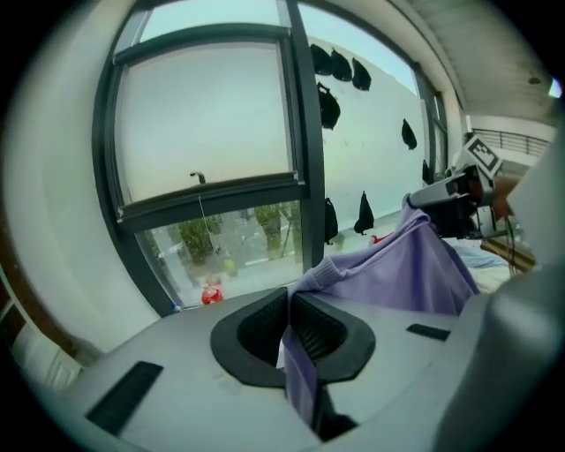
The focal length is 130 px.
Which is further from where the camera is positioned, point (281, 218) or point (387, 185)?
point (387, 185)

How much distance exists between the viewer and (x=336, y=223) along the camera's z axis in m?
0.782

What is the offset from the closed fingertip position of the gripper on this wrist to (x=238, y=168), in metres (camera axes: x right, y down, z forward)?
(-0.189, -0.282, 0.379)

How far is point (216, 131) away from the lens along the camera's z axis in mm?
412

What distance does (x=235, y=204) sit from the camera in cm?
51.5

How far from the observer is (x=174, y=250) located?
21.02 inches

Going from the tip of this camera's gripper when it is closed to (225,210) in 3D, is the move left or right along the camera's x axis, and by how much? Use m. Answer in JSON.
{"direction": "left", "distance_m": 0.246}

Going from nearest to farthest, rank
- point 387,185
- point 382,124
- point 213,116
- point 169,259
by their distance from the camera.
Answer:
point 213,116 → point 169,259 → point 382,124 → point 387,185

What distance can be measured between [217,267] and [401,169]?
154.6cm

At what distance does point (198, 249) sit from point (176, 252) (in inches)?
4.69

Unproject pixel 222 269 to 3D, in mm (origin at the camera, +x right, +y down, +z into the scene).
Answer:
(-329, 238, 656)

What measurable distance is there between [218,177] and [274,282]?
0.679 metres

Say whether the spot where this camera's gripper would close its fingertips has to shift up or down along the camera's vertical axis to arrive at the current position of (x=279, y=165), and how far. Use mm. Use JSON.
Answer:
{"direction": "up", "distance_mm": 310}

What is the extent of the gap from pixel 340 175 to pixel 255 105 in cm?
55.6

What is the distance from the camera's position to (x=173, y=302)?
1.982ft

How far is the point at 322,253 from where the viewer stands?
71.7 centimetres

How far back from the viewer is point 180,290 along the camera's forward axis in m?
0.615

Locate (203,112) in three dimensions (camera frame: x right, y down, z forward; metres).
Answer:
(-0.308, -0.433, 0.368)

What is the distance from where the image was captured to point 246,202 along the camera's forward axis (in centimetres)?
52.9

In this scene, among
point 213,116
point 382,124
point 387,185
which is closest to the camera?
point 213,116

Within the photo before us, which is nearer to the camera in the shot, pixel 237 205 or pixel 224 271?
pixel 237 205

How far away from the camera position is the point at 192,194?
439 millimetres

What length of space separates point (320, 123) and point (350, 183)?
0.405 m

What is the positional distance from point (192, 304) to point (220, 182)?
767 millimetres

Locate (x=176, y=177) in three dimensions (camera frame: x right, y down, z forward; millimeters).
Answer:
(-418, -185, 414)

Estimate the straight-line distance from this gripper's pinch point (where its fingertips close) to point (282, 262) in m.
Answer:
0.677
